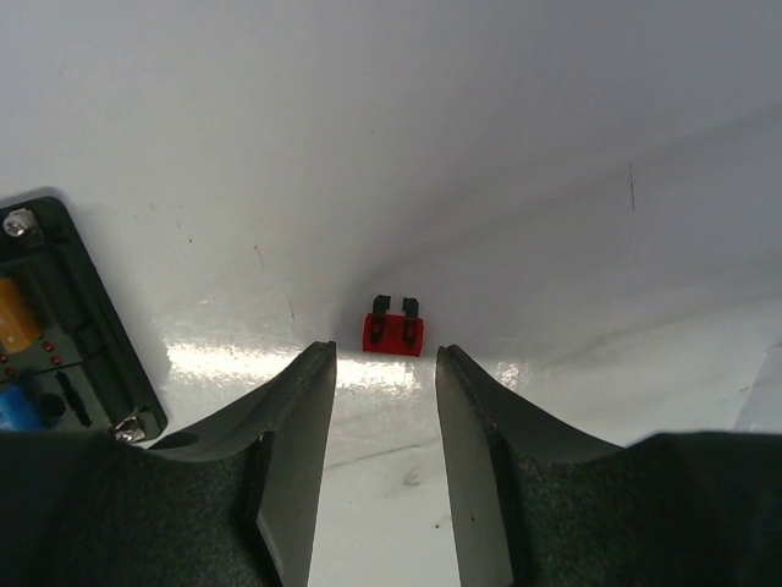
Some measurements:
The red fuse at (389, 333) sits 0.8 cm from the gripper's fingertips.
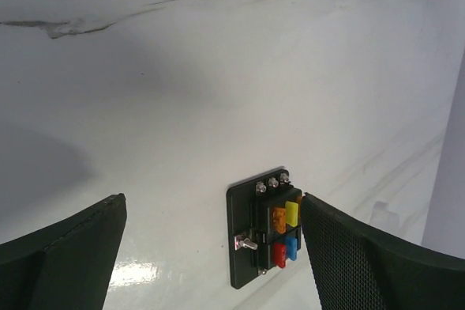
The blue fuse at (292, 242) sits 12.4 cm from the gripper's fingertips.
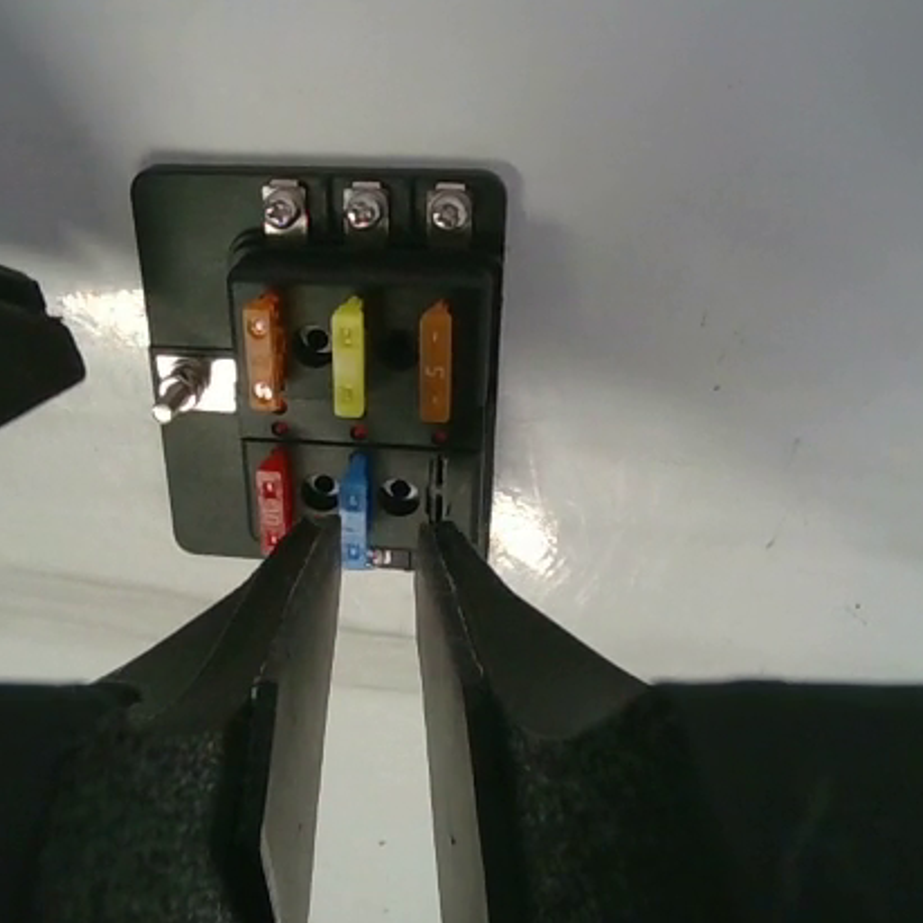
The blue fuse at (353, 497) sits 1.4 cm from the gripper's fingertips.
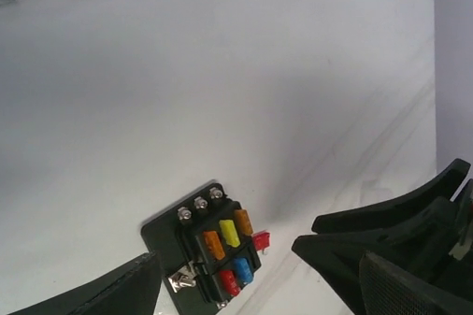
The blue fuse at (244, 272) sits 10.2 cm from the gripper's fingertips.
